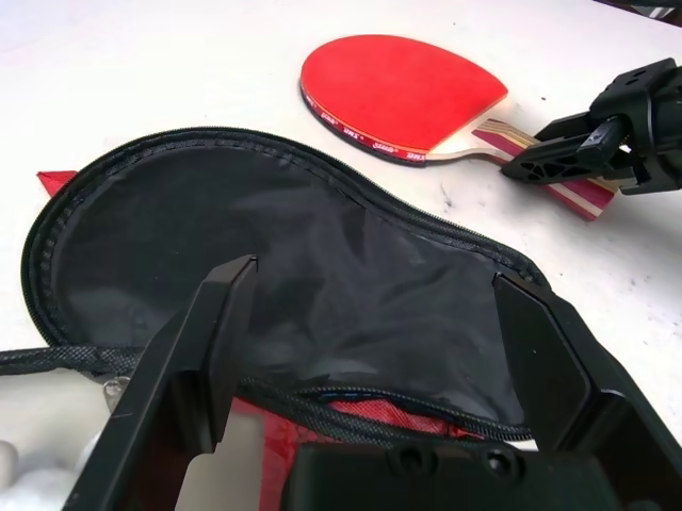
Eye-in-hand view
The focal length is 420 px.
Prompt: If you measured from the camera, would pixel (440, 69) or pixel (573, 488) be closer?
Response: Pixel (573, 488).

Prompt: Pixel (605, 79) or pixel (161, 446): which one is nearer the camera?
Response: Pixel (161, 446).

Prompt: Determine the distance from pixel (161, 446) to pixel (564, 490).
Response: 6.3 centimeters.

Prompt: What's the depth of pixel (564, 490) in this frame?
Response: 5.7 centimeters.

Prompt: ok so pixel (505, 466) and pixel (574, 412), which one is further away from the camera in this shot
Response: Pixel (574, 412).

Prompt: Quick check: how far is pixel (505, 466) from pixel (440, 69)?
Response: 37.8 centimeters.

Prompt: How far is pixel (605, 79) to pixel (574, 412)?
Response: 42.9 centimeters.

